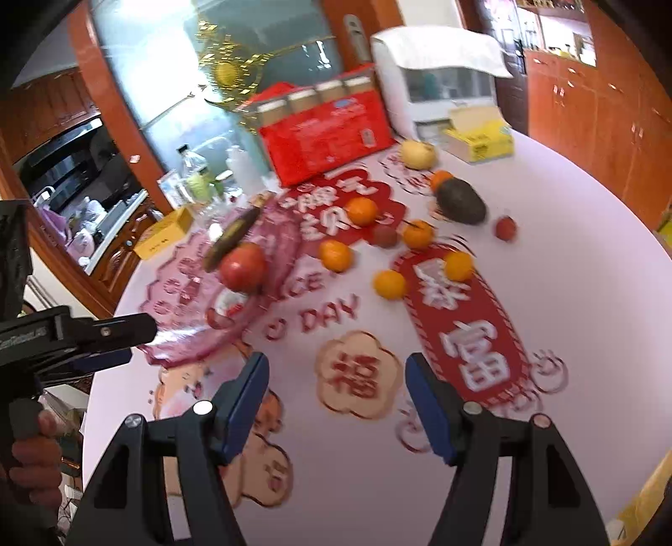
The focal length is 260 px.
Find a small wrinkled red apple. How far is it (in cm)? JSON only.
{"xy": [243, 266], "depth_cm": 29.9}
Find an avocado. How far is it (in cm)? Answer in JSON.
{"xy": [458, 200], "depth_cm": 29.1}
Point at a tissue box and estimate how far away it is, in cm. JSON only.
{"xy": [479, 135], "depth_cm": 38.0}
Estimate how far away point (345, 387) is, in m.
0.23
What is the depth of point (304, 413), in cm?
22.0
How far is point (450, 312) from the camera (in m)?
0.24
